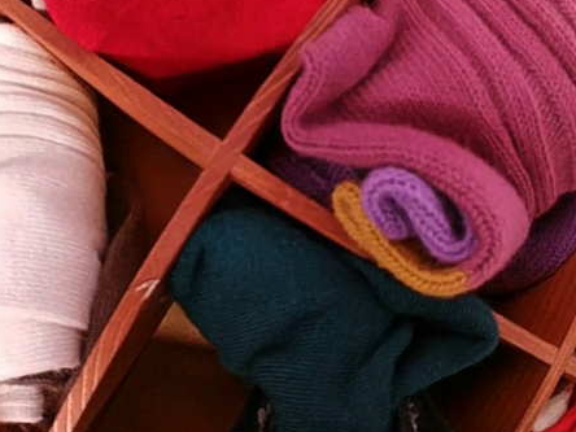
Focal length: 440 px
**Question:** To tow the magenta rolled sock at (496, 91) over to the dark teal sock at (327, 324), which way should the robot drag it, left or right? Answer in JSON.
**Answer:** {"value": "left"}

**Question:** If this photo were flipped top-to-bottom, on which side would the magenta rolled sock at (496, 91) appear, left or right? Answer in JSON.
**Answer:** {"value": "right"}

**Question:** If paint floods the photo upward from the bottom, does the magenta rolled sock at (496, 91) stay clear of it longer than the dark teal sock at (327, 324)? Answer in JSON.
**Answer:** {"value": "yes"}

